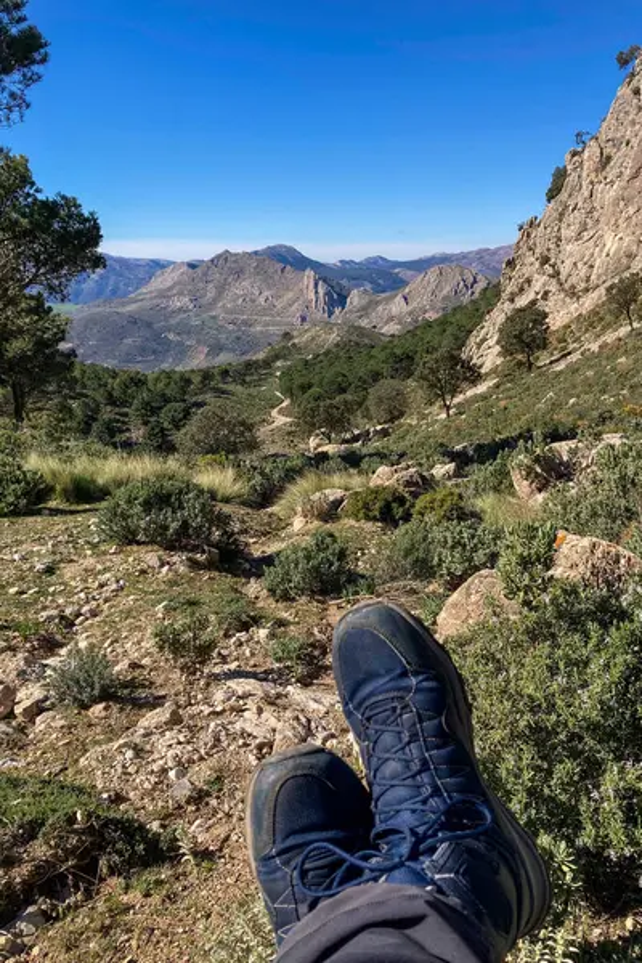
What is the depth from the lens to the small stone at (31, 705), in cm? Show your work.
Edge pixels: (28, 685), (28, 722)
Physical size across the line of sight ≈ 22.3 cm
Size in the image = 722 − 685 = 37 px
Focal length ≈ 600 px
Distance = focal length × physical size / size in the image = 600 × 22.3 / 37 = 361.6 cm
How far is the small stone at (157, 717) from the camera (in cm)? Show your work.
Edge pixels: (137, 724), (181, 712)
Physical size across the line of sight ≈ 25.9 cm
Size in the image = √((181 − 137)² + (724 − 712)²) = 46 px
Distance = focal length × physical size / size in the image = 600 × 25.9 / 46 = 337.8 cm
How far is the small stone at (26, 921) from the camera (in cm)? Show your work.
Edge pixels: (41, 907), (15, 933)
Physical size across the line of sight ≈ 13.4 cm
Size in the image = √((41 − 15)² + (933 − 907)²) = 37 px
Distance = focal length × physical size / size in the image = 600 × 13.4 / 37 = 217.3 cm
